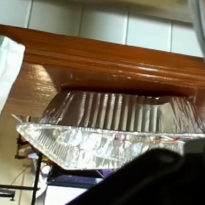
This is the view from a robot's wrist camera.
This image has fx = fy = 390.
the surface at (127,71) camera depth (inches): 19
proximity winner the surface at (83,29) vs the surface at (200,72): surface at (200,72)
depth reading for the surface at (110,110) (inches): 20
